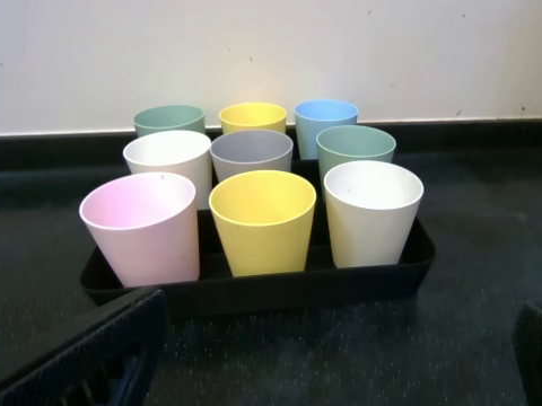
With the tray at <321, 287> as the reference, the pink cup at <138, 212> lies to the left in the picture.
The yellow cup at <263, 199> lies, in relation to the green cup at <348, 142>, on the left side of it in the image.
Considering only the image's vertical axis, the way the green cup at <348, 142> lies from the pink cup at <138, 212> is up.
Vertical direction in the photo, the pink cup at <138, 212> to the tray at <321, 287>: down.
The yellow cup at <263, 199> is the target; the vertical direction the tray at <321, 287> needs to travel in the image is up.
